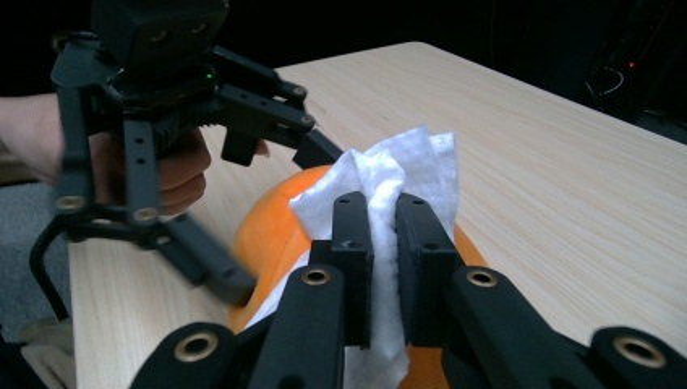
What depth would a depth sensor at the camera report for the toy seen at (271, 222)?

about 11.7 cm

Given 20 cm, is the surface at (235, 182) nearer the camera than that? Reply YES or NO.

NO

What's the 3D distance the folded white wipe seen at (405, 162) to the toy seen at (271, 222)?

about 5.1 cm

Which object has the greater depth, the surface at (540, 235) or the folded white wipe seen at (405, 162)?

the surface at (540, 235)

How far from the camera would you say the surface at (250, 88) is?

about 19.8 cm

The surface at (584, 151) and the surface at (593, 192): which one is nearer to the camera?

the surface at (593, 192)

